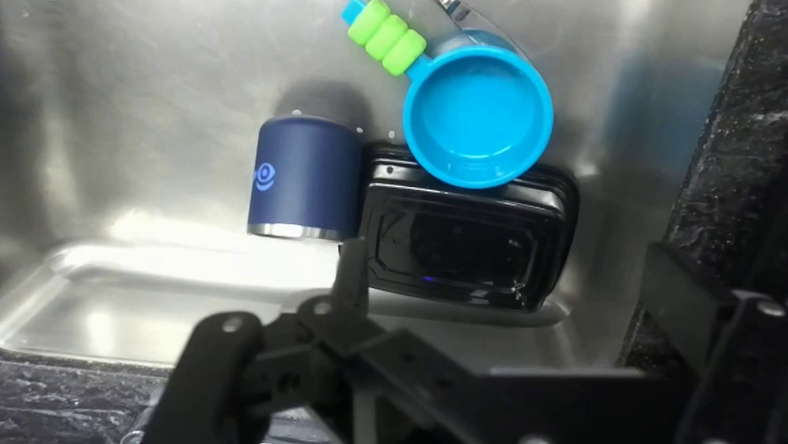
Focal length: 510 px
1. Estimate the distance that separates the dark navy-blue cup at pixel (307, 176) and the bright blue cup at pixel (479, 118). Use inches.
approx 6.3 inches
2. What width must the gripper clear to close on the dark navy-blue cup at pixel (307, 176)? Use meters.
I'd say 0.089 meters.
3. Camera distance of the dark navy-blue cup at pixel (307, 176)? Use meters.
It's 0.393 meters away.
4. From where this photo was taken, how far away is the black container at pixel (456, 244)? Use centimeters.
The depth is 44.6 centimeters.
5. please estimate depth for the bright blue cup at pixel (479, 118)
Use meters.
Close to 0.447 meters.
